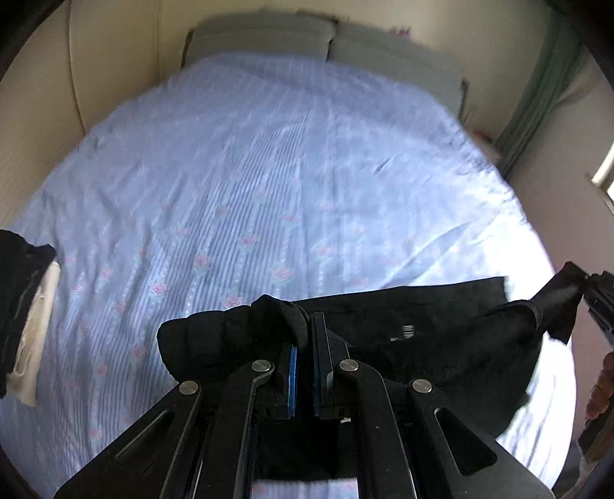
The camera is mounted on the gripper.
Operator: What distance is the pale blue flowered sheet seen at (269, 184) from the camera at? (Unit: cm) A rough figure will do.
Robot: The pale blue flowered sheet seen at (269, 184) lies at roughly 37 cm from the camera.
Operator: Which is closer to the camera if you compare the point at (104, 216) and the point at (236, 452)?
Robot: Between the point at (236, 452) and the point at (104, 216), the nearer to the camera turns out to be the point at (236, 452).
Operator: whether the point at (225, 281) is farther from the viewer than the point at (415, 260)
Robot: no
